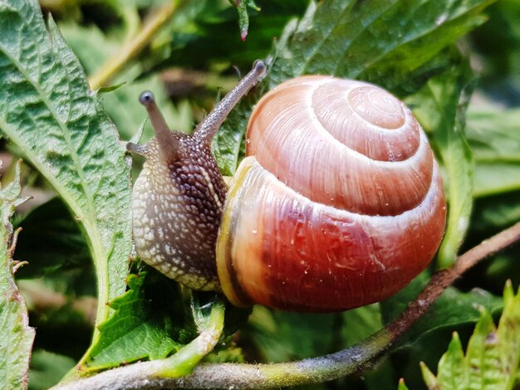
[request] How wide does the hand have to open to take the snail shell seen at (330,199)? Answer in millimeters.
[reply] 19 mm
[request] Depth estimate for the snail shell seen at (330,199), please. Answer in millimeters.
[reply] 63 mm
